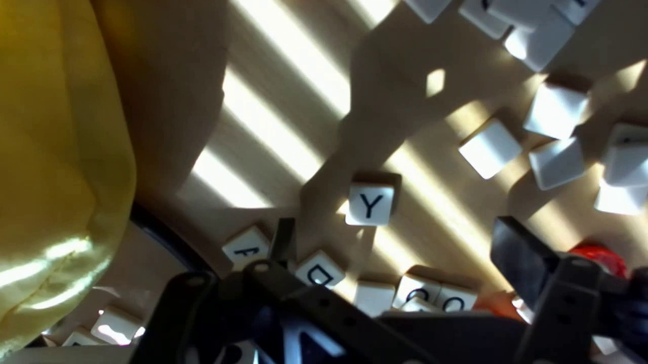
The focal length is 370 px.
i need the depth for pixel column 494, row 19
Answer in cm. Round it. About 13 centimeters
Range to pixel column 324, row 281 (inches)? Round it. About 7 inches
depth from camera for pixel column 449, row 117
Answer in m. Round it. About 0.15 meters
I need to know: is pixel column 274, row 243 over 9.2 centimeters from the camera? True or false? True
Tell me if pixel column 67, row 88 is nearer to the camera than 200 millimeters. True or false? True
